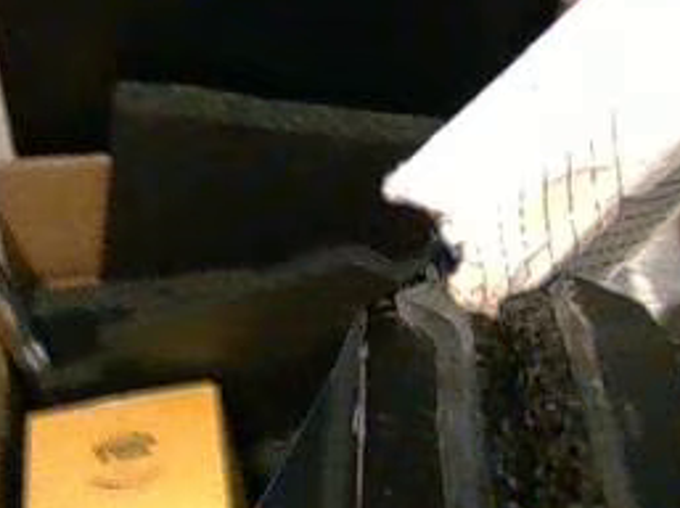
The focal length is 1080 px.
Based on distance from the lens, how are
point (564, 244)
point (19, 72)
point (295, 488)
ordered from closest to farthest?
point (295, 488) < point (564, 244) < point (19, 72)

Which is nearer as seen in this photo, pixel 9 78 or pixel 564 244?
pixel 564 244

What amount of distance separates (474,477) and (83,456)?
511mm

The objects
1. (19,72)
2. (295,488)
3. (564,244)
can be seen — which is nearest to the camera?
(295,488)

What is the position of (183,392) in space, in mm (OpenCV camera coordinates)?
(-82, 72, 569)

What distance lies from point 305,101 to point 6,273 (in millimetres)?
197

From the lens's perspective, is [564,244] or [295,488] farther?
[564,244]

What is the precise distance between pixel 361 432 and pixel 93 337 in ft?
1.737

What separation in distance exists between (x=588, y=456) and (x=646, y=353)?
1.4 cm

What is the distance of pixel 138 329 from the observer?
0.576m

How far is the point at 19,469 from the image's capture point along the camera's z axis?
23.62 inches

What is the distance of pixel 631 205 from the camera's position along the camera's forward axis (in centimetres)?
9.6

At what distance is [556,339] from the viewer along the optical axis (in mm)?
85

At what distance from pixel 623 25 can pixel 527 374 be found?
0.124 ft

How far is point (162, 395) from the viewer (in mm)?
571

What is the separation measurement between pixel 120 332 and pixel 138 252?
0.219 ft

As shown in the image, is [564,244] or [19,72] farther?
[19,72]

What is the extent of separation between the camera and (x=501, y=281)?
96 millimetres

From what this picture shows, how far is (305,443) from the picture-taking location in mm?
77

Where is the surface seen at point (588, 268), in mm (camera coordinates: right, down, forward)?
(23, 1, 100)

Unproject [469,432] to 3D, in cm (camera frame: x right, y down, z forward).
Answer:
(0.9, 1.2, 7.4)

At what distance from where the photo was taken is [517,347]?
0.087 meters

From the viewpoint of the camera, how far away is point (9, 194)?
2.015 feet
